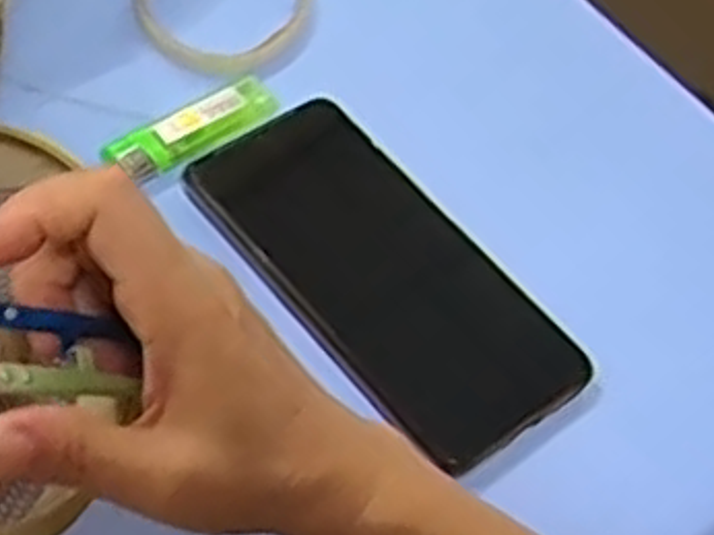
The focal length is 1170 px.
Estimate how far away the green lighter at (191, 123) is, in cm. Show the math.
Endpoints: (119, 168), (273, 93)
Actual span ≈ 7.3 cm
Span in pixels = √((273 − 119)² + (168 − 93)²) = 171 px
Distance = focal length × actual span ÷ span in pixels = 1170 × 7.3 ÷ 171 = 49.9 cm
